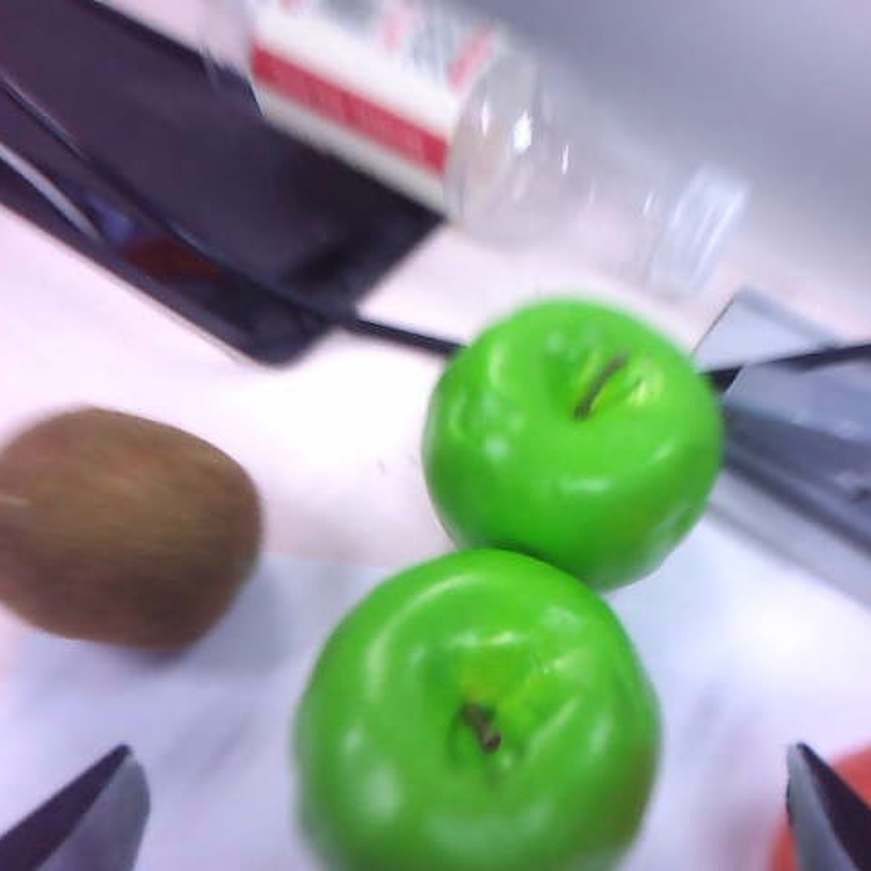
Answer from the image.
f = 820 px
how much further forward from fingertips to the brown fuzzy kiwi
In meters, please. A rough figure will do. Answer in a sentence. The forward distance from the fingertips along the gripper's axis to the brown fuzzy kiwi is 0.09 m.
how far is the hand from the plastic bottle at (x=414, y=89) at the finger tips
In meters, please. A rough figure will do. Answer in a sentence. From the end effector fingertips to the plastic bottle it is 0.24 m.
In image terms, is the brown fuzzy kiwi left of the end effector? Answer yes or no. Yes
